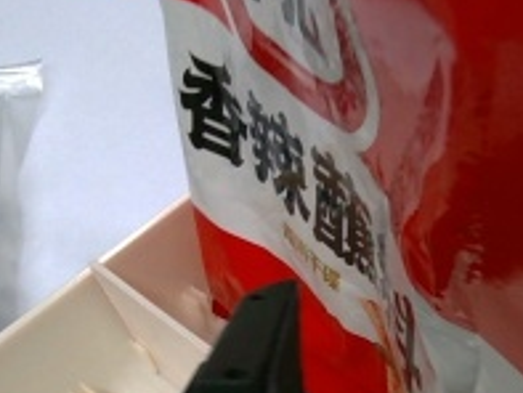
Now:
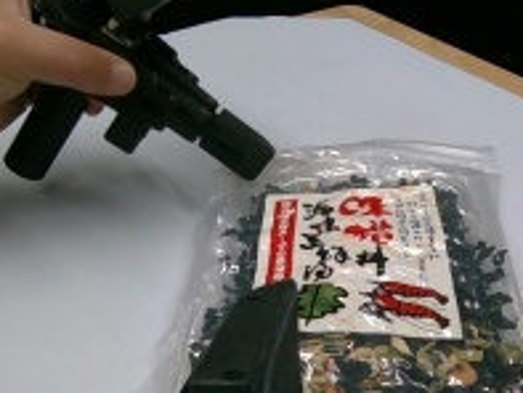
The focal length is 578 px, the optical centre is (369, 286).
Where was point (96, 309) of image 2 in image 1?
out of view
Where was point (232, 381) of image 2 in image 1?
on the gripper
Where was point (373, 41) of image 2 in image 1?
out of view
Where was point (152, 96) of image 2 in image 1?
out of view
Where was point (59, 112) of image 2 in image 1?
out of view
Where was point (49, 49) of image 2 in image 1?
out of view
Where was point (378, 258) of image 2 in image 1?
out of view
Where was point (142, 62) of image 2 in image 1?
out of view
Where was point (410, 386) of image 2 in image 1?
out of view
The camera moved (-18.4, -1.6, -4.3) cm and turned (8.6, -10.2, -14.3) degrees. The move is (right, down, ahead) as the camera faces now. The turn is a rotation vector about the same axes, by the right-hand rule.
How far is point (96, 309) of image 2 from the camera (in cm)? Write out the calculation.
In image 1: out of view, so can't triangulate
Depth by eye ≈ 30.0 cm
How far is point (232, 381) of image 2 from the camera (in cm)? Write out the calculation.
In image 1: it moves with the camera, so can't triangulate
Depth by eye ≈ 7.0 cm
